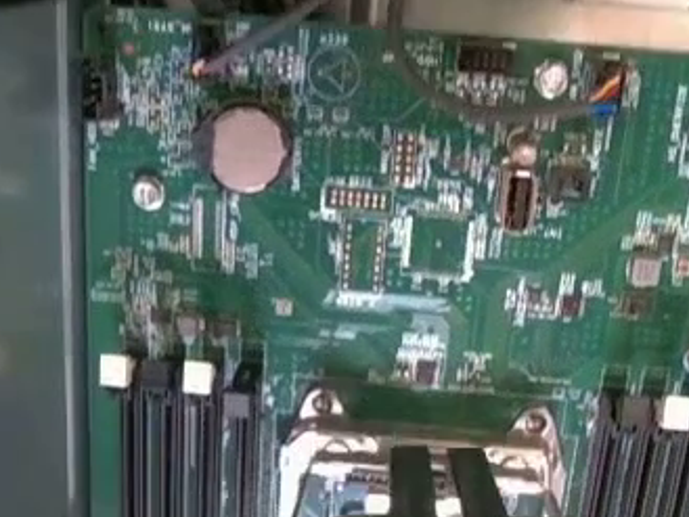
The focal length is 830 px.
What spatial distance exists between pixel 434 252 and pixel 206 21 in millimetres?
77

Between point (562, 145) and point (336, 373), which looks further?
point (336, 373)

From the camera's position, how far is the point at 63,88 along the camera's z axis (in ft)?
0.626

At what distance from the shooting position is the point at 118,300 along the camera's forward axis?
213 mm

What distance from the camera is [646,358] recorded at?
0.679ft

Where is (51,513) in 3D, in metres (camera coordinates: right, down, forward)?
(-0.074, 0.065, 0.211)

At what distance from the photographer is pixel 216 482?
223mm

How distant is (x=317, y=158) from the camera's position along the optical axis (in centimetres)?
19.8

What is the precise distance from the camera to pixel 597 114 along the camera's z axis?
190mm

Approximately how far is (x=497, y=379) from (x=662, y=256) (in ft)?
0.169

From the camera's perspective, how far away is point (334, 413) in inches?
8.51

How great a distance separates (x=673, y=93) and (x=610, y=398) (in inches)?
3.06

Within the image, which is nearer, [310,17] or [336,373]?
[310,17]

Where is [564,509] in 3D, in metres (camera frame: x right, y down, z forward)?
(0.059, 0.067, 0.220)

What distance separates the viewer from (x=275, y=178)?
0.644ft

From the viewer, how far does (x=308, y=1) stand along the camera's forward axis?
0.536 ft

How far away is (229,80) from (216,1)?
0.063ft

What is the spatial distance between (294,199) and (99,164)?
49mm

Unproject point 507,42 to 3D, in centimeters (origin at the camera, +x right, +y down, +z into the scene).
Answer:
(3.8, -5.0, 18.7)

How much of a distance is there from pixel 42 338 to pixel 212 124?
64 millimetres
